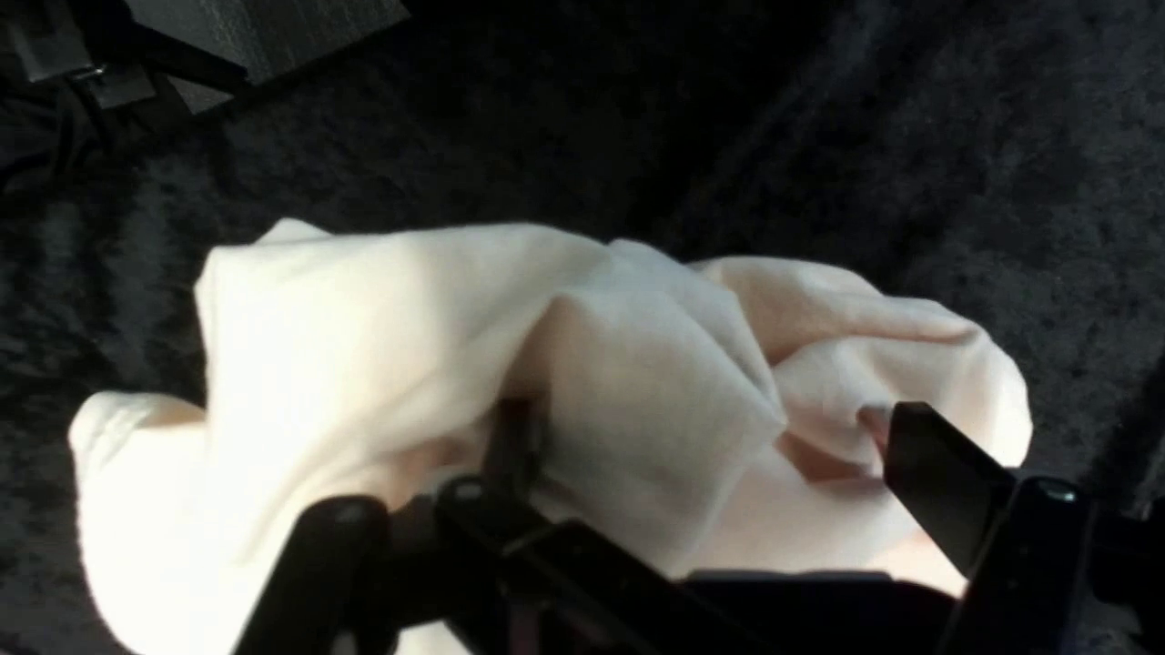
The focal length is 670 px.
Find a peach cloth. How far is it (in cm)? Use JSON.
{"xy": [646, 392], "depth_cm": 14.1}
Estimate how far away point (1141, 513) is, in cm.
22.7
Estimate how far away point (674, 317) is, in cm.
14.2
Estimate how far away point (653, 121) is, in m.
0.190
